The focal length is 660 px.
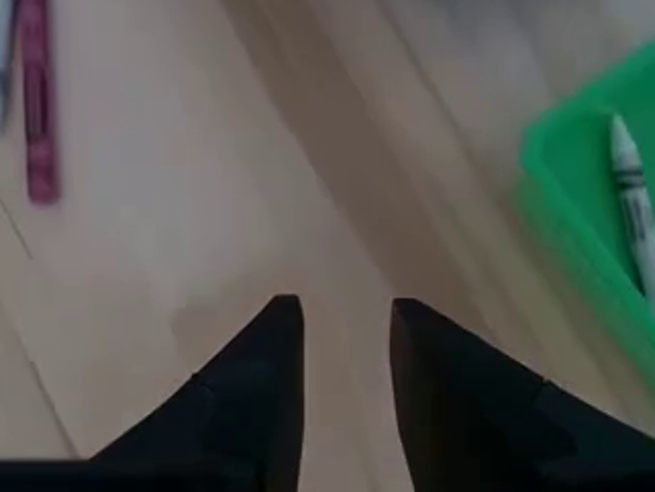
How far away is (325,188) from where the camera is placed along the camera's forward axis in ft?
0.733

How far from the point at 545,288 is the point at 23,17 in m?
0.197

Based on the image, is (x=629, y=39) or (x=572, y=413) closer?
(x=572, y=413)

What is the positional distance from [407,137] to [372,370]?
7.8 centimetres

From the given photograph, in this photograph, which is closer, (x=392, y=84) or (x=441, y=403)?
(x=441, y=403)

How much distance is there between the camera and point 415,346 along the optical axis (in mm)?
92

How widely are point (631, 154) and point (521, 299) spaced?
5.9 centimetres

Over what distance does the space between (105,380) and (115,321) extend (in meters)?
0.019

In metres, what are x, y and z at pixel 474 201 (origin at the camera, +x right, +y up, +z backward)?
(0.049, 0.015, -0.226)

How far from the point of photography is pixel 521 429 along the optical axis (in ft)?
0.219

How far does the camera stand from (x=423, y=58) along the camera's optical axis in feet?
0.746

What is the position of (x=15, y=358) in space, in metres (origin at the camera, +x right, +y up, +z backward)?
(-0.103, -0.037, -0.215)

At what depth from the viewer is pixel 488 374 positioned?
7.9cm

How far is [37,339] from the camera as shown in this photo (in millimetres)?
216

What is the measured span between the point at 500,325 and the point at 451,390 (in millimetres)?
150

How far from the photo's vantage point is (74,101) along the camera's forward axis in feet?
0.723

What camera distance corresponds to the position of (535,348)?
224mm

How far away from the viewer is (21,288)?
0.216 meters

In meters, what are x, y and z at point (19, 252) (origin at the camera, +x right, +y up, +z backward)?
(-0.103, -0.002, -0.217)

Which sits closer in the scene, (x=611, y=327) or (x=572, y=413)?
(x=572, y=413)

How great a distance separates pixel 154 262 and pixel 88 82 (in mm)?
66
